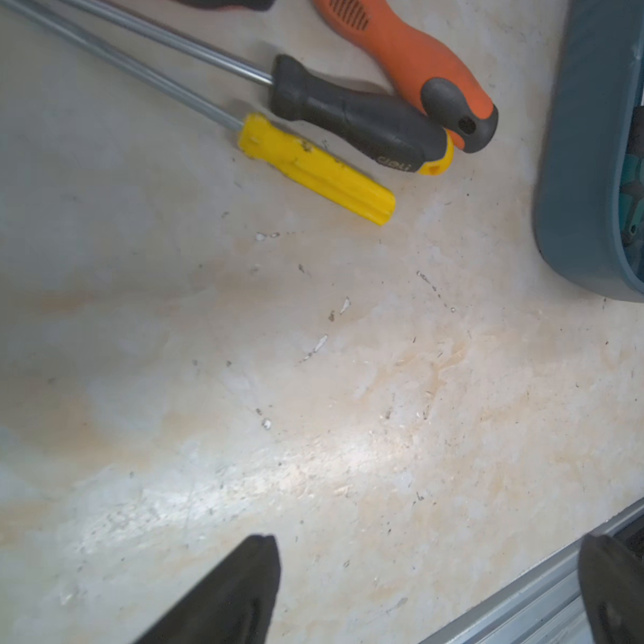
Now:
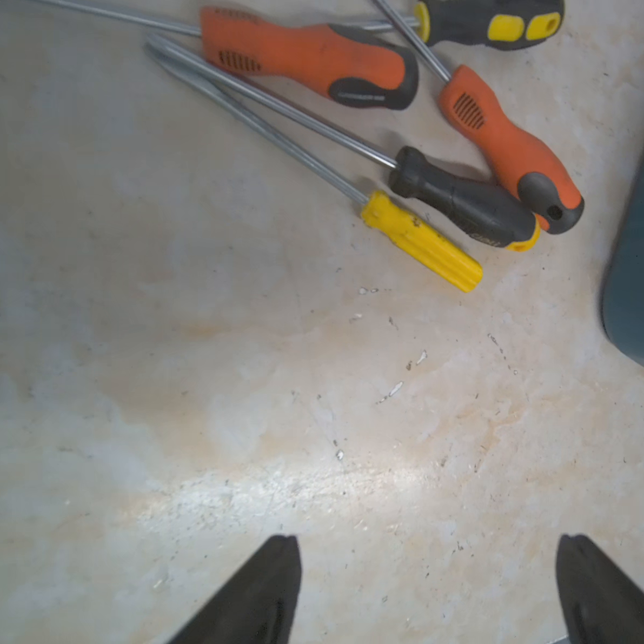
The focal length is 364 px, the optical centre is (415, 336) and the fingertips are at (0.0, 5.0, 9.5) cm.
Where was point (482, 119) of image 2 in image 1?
[366, 17]
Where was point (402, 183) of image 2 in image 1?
[281, 100]
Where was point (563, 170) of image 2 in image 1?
[469, 75]
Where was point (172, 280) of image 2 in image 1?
[4, 246]
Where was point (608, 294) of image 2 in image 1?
[539, 217]
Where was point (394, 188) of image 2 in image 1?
[275, 110]
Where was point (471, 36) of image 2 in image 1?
out of view
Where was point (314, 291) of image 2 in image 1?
[199, 243]
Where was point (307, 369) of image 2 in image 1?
[208, 333]
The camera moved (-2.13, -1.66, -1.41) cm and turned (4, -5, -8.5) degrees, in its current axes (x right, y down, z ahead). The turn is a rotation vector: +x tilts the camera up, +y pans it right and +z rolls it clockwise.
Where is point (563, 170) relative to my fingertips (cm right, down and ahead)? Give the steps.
In image 1: (469, 75)
Lens distortion: small, but non-square pixels can throw off triangulation
Depth by eye: about 19.4 cm
Right of the camera: about 7.8 cm
Down from the camera: about -8.3 cm
Offset = (right, down, depth) - fingertips = (7.8, -8.3, 19.4) - (0.0, 5.0, 9.5) = (7.8, -13.3, 9.9) cm
Would closing now pinch that exact spot? no
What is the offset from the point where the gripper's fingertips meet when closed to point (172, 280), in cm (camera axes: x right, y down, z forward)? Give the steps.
In image 1: (4, 246)
Lens distortion: small
Without the rotation = (4, 246) rotated by (-4, 5, 8.5) degrees = (90, 228)
Shift in x = 90 - 172 = -82 px
Pixels from centre = 90 - 415 = -325 px
Depth = (focal length * move right - pixels from centre * move ahead) / shift = (364 * (-2.13) - (-325) * (-1.41)) / (-82) = (-775.32 - 458.25) / (-82) = -1233.57 / (-82) = 15.0 cm
Right of the camera = (x - centre x) * depth / focal length = (172 - 415) * 15.0 / 364 = -10.0 cm
Down from the camera = (y - centre y) * depth / focal length = (280 - 336) * 15.0 / 364 = -2.3 cm
Offset = (right, down, depth) - fingertips = (-10.0, -2.3, 15.0) - (0.0, 5.0, 9.5) = (-10.0, -7.3, 5.5) cm
Would closing now pinch that exact spot? no
